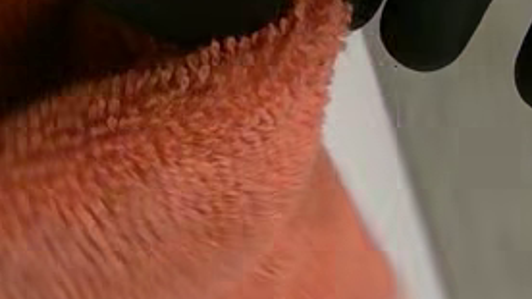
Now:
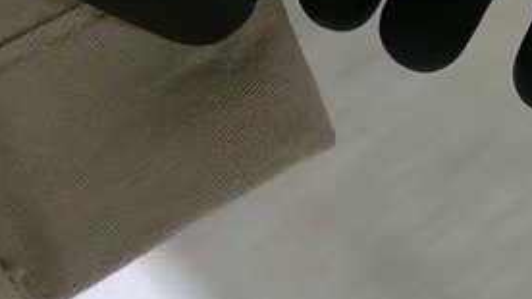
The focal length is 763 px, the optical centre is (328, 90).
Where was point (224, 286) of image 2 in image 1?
out of view
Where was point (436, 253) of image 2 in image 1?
out of view
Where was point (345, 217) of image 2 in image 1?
out of view
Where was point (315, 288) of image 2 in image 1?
out of view
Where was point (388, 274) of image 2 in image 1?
out of view
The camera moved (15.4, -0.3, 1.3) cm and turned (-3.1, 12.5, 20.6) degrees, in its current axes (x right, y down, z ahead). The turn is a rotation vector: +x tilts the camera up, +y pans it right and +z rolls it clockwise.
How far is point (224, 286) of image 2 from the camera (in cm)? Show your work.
Same point in image 1: out of view, so can't triangulate
Depth by eye: about 63.0 cm
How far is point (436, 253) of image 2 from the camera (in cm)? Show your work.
Same point in image 1: out of view, so can't triangulate
Depth by eye: about 59.1 cm
